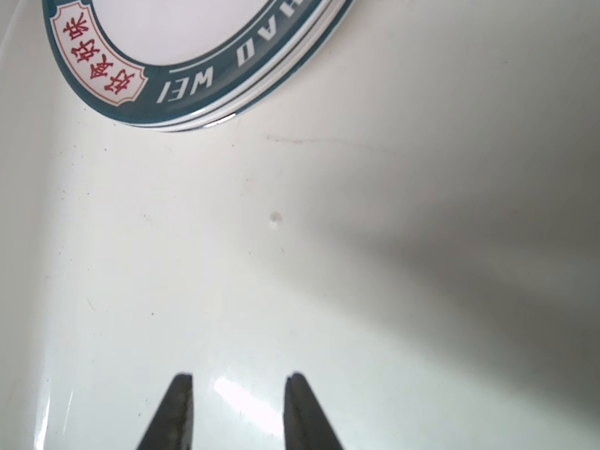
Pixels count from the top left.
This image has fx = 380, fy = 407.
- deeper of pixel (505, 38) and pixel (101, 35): Pixel (101, 35).
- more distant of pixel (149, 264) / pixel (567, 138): Pixel (149, 264).
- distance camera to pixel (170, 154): 17.7 centimetres.
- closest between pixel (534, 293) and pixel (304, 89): Pixel (534, 293).
